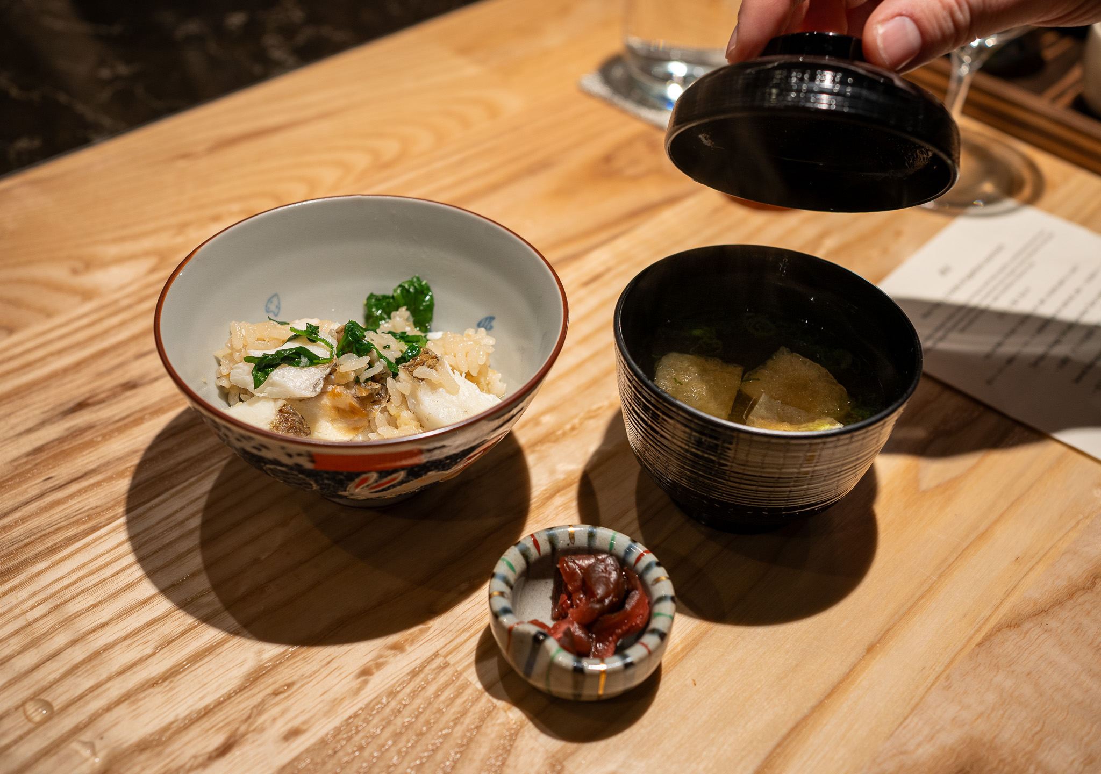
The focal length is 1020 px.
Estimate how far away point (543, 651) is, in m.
0.301
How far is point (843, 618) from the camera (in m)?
0.350
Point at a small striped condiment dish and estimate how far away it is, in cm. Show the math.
Pixel: (535, 601)
Opposite edges: (493, 568), (660, 661)
Size in the image = √((660 − 493)² + (661 − 568)²) = 191 px
Real size ≈ 5.8 cm
Depth = focal length × real size ÷ size in the image = 1020 × 5.8 ÷ 191 = 31.0 cm
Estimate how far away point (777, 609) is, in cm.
35.2
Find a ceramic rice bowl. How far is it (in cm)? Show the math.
Pixel: (336, 288)
Opposite edges: (154, 328), (564, 322)
Size in the image = √((564 − 154)² + (328 − 322)²) = 410 px
Real size ≈ 15.9 cm
Depth = focal length × real size ÷ size in the image = 1020 × 15.9 ÷ 410 = 39.6 cm
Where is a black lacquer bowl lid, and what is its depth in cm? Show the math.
Pixel: (815, 131)
Opposite edges: (672, 116), (958, 144)
Size in the image = √((958 − 672)² + (144 − 116)²) = 287 px
Real size ≈ 9.8 cm
Depth = focal length × real size ÷ size in the image = 1020 × 9.8 ÷ 287 = 34.8 cm
